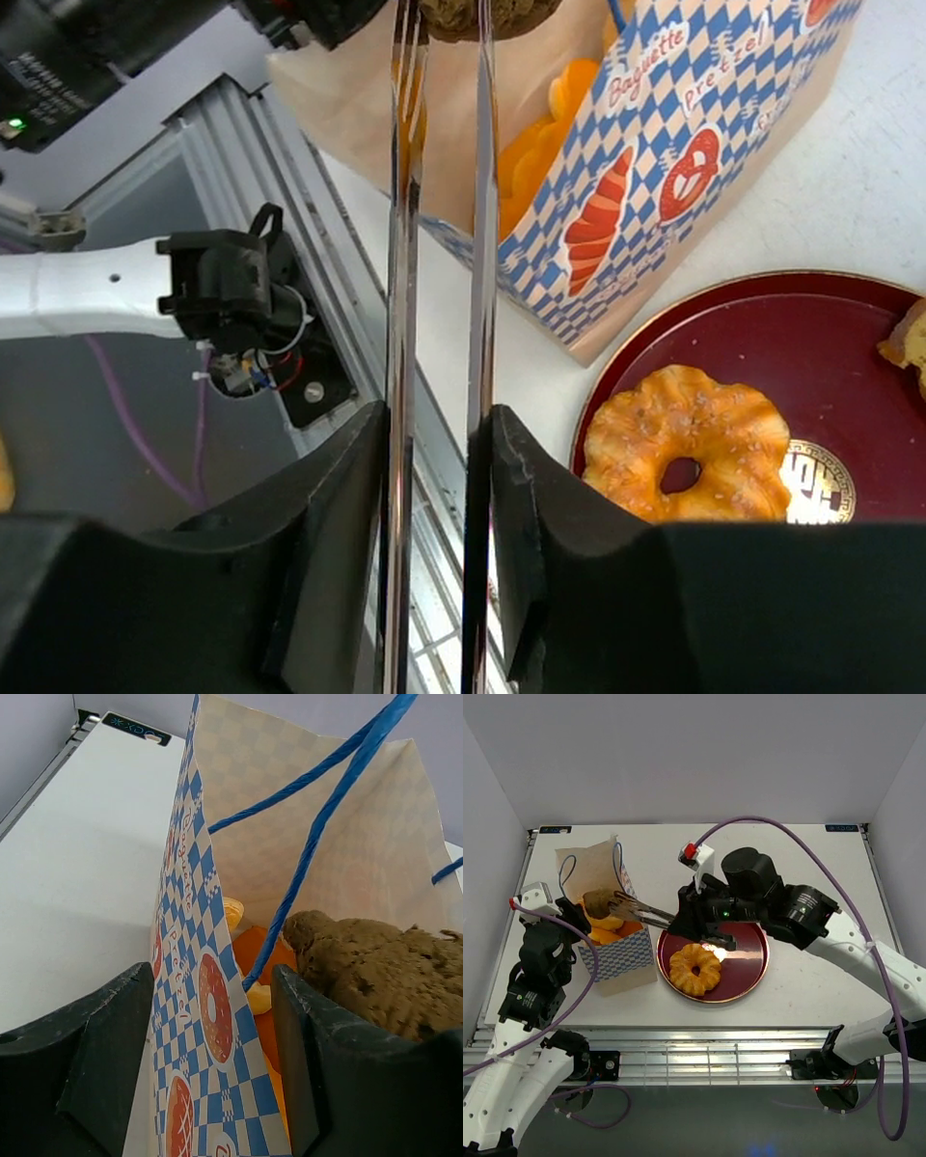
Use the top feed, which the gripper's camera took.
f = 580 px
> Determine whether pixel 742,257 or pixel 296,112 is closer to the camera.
pixel 296,112
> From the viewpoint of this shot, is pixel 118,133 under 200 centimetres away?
yes
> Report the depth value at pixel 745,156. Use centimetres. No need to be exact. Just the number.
33
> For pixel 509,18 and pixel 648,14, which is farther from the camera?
pixel 648,14
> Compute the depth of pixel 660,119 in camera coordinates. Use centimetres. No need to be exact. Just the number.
26
